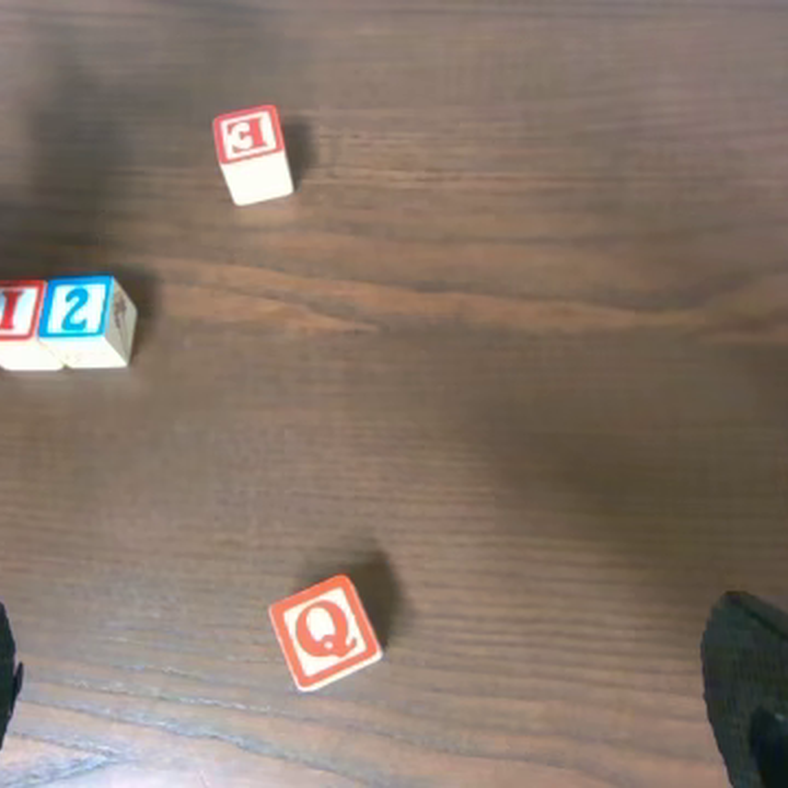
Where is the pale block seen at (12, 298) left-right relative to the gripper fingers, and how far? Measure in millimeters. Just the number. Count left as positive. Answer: +146
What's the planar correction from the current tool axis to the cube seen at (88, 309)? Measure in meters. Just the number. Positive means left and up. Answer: +0.110, -0.022
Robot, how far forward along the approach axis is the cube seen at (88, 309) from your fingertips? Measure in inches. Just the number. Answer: 8.4
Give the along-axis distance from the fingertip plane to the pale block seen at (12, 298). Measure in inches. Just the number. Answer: 8.7
